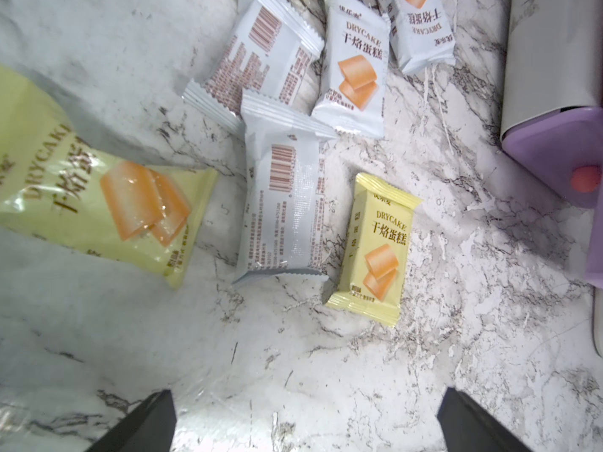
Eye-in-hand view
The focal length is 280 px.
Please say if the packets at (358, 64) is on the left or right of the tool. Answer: right
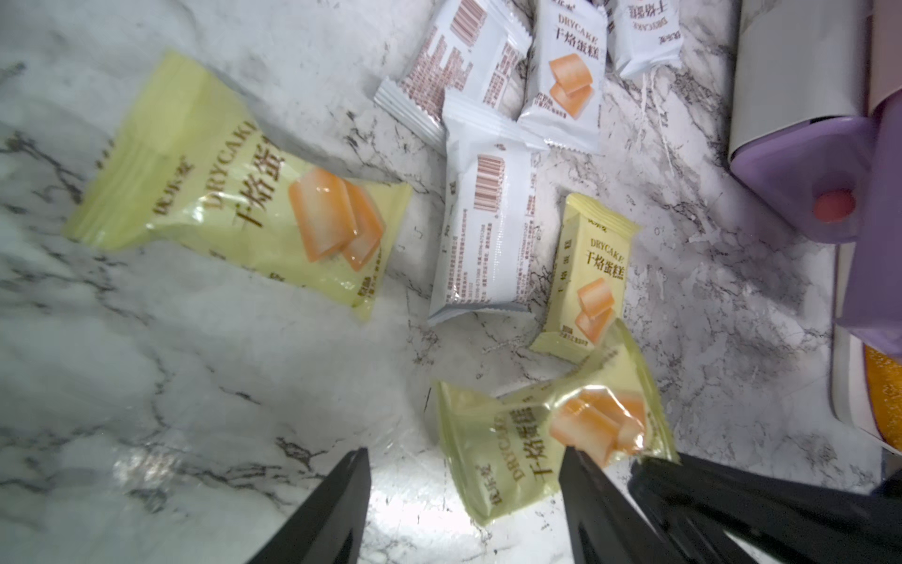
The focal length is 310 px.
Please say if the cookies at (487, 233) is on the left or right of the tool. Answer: right
